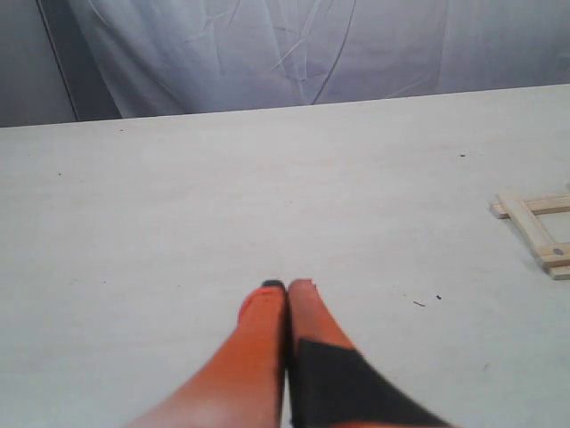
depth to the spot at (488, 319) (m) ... 0.34
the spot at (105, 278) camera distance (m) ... 0.40
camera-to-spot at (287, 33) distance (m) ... 0.84
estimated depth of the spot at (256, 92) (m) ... 0.90
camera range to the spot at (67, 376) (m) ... 0.31
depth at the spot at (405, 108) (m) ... 0.67
